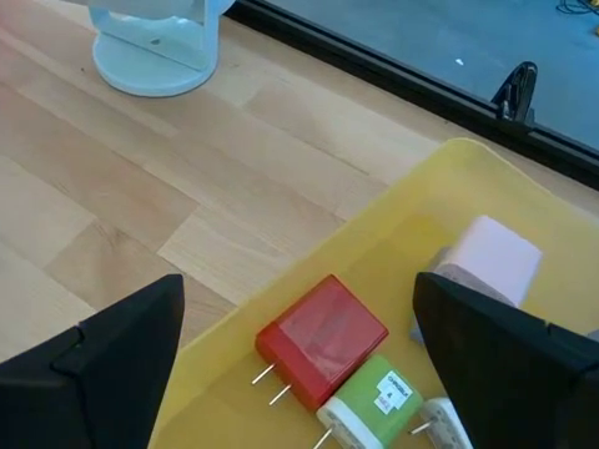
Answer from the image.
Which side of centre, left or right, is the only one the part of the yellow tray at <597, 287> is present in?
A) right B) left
A) right
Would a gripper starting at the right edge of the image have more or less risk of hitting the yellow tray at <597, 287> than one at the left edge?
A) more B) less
A) more
